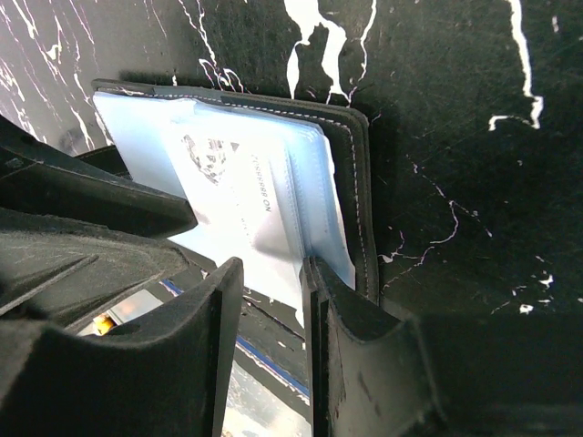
The distance of the pocket at column 318, row 182 from point column 275, row 229 is about 3.7 centimetres.
The distance of point column 86, row 226 from point column 262, row 207 is about 6.9 centimetres.
The distance of point column 430, row 250 from point column 257, row 337 is about 18.8 centimetres.
The distance of point column 291, row 317 from point column 441, row 179 is about 13.5 centimetres.
The pocket at column 318, row 182 lies at roughly 11.5 centimetres from the camera.
